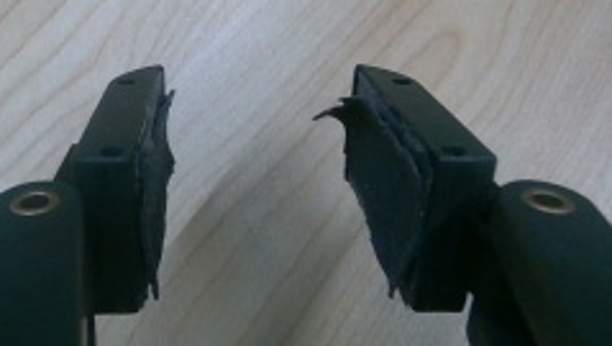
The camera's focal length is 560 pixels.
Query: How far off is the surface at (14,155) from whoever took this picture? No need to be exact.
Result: About 0.12 metres.
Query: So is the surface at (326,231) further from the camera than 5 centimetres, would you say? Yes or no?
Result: Yes.
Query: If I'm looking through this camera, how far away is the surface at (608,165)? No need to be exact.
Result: About 0.13 metres.
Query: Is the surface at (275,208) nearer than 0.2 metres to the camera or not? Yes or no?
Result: Yes.
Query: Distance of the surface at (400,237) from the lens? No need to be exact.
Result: Estimated at 0.09 metres.
